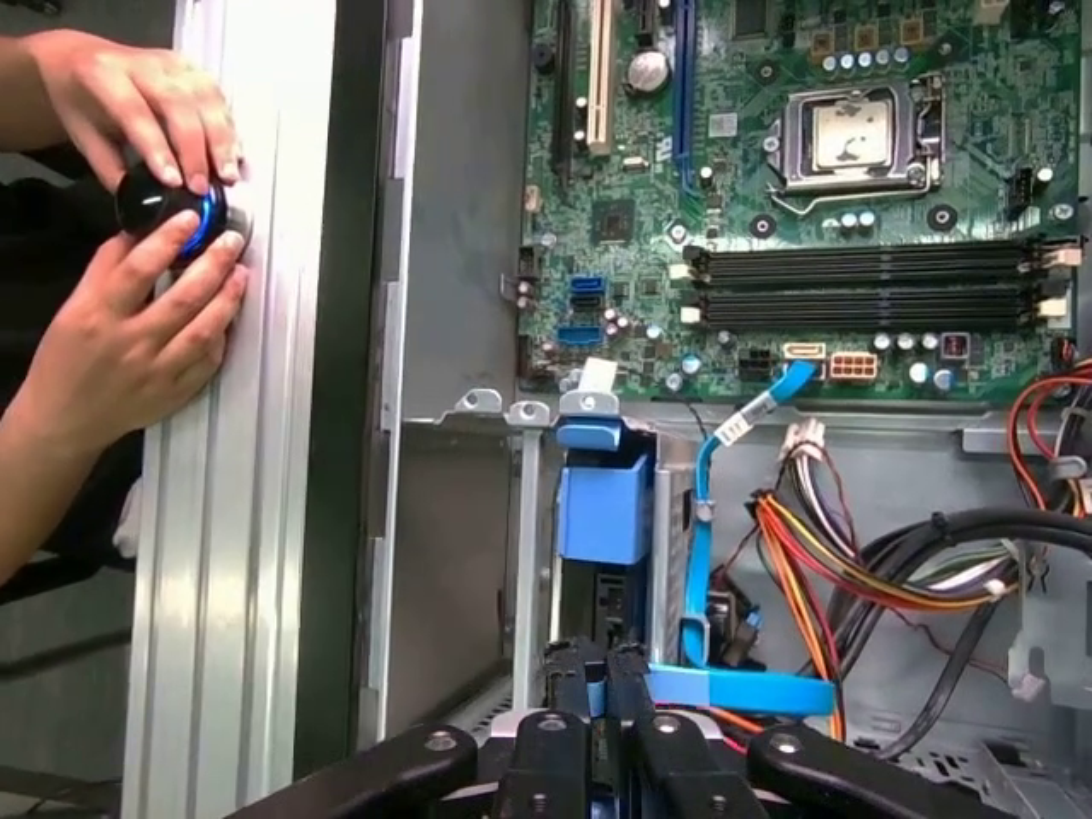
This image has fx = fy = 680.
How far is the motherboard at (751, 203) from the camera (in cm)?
30.2
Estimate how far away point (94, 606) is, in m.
1.412
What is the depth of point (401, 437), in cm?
20.6
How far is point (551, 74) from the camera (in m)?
0.357
